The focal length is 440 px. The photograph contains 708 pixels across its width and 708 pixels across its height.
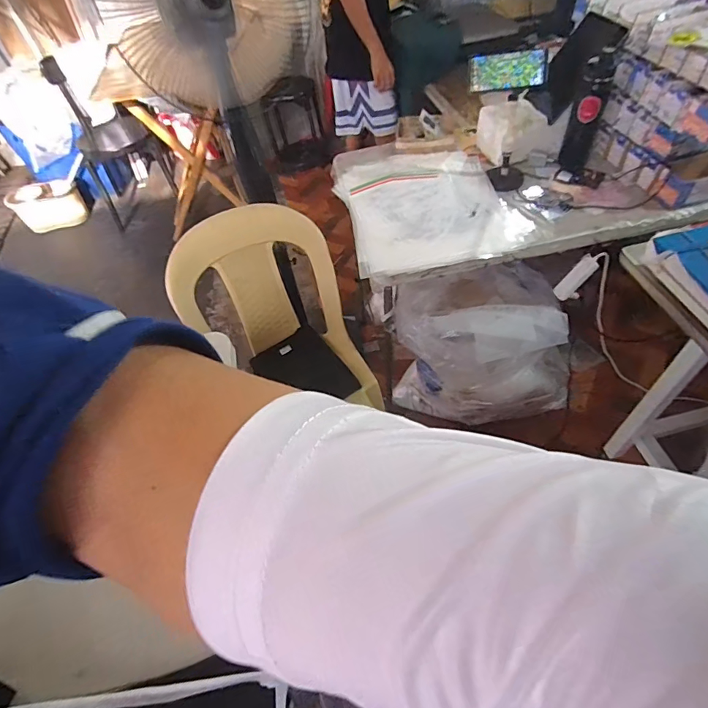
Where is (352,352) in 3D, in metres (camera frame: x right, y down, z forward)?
(-0.003, -0.003, 1.310)

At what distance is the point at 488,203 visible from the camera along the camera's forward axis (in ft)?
3.85

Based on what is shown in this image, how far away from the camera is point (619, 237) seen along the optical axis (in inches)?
44.16

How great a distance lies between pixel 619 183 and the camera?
1.22m

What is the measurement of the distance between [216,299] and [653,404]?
1.88m

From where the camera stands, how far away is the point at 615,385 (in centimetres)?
172.4

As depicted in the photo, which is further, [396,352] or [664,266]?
[396,352]

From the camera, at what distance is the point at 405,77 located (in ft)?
6.49

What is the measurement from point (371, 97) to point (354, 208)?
0.96m

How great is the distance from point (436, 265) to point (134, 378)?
1.00 metres

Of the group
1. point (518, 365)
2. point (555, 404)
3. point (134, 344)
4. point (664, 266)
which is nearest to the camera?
point (134, 344)

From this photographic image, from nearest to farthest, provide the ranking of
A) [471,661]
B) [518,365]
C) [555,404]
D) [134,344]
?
[471,661], [134,344], [518,365], [555,404]

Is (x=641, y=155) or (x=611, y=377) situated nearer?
(x=641, y=155)

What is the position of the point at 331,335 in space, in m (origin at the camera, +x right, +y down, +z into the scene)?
(-0.068, -0.057, 1.345)

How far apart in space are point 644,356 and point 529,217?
0.82 meters

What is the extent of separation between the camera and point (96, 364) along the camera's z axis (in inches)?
4.70

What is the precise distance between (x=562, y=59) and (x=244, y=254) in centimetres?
114.4

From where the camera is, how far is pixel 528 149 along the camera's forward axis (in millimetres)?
1279

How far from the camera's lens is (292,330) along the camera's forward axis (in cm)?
134.3

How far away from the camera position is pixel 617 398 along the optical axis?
1739mm

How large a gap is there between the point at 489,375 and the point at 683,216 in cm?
64.5

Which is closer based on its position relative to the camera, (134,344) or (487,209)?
(134,344)

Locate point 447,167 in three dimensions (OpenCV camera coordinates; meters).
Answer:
(0.284, -0.563, 1.327)
